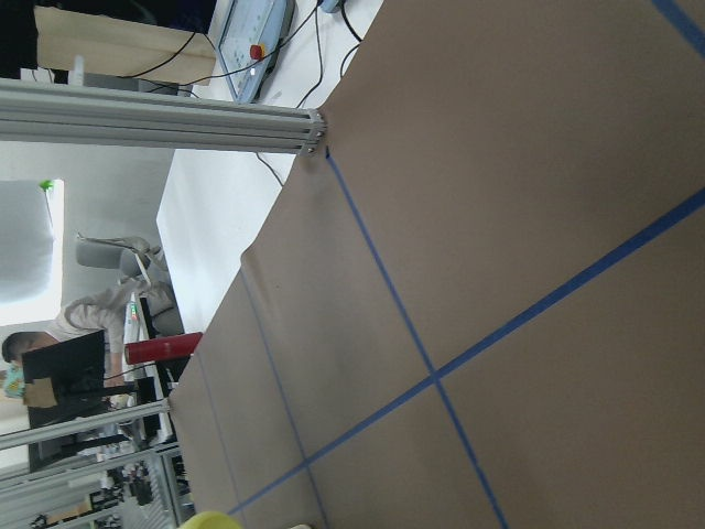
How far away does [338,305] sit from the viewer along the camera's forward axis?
0.744 metres

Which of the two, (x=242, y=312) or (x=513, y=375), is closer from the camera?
(x=513, y=375)

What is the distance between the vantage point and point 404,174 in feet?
1.972

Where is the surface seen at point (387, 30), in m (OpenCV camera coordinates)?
(0.039, -0.275, 0.603)

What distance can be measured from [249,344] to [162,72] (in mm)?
741

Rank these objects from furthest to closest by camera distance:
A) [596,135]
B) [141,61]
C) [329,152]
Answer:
[141,61], [329,152], [596,135]

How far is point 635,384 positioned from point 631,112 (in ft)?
0.690

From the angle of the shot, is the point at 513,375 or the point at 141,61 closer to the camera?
the point at 513,375

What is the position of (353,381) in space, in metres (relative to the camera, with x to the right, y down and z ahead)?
(-0.001, 0.171, 0.733)

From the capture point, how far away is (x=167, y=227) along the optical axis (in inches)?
71.12

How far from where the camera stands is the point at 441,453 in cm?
59.5

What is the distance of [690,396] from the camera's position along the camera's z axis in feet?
1.213

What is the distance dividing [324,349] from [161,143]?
37.8cm

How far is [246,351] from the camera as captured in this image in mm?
1049

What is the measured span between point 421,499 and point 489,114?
1.512 ft

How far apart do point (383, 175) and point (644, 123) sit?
0.312 metres

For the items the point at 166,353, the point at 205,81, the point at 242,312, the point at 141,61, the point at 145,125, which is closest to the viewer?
the point at 145,125

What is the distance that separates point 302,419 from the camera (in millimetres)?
874

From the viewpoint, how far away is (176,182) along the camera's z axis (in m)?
1.676

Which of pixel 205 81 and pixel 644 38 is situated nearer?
pixel 644 38

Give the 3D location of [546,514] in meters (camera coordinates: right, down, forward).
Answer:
(0.182, 0.238, 0.481)

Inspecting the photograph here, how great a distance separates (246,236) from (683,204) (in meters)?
1.029

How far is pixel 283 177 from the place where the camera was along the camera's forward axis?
1.068 metres
